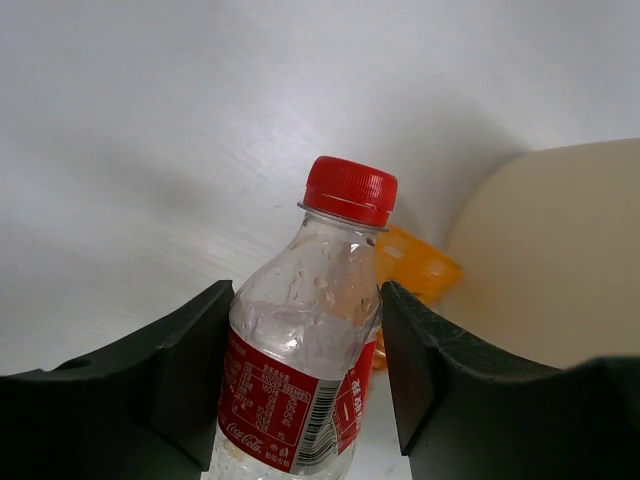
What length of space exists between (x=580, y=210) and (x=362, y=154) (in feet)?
0.440

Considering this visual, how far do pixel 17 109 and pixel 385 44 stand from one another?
211mm

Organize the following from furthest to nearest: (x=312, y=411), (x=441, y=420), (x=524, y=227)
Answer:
(x=524, y=227) > (x=312, y=411) > (x=441, y=420)

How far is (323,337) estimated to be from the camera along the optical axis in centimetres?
11.5

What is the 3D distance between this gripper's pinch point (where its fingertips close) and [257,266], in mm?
101

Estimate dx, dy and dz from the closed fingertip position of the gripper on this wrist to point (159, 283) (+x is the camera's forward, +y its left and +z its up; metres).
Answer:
(0.071, 0.087, -0.005)

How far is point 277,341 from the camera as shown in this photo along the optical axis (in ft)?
0.368

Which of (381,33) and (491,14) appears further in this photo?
(491,14)

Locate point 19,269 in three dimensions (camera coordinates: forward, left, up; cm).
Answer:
(19.1, 14.9, -1.2)

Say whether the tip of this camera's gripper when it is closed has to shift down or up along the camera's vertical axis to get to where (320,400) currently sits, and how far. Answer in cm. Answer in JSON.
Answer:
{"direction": "down", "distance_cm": 2.8}

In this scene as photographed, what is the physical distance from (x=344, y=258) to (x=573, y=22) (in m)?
0.354

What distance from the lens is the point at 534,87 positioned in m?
0.326

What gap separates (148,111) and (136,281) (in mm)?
92

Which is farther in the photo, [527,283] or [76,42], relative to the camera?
[527,283]

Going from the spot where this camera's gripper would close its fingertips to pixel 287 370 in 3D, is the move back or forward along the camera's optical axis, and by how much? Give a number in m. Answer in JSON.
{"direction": "back", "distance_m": 0.040}

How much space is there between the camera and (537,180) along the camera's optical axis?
0.259 m

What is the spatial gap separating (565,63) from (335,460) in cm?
37.5

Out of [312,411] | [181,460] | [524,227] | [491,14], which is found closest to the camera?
[181,460]

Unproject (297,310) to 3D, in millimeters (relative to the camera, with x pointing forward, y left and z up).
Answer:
(116, 8, -19)

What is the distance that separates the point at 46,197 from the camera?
190mm

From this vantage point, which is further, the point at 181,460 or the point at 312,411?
the point at 312,411

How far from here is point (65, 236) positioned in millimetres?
197

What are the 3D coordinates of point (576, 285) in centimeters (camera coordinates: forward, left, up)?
(20.9, -13.6, -2.1)

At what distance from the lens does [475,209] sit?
0.956 feet

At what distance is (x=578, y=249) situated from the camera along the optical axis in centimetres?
21.3

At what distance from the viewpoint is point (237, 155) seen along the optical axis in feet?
0.746

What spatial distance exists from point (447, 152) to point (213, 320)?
23.9 centimetres
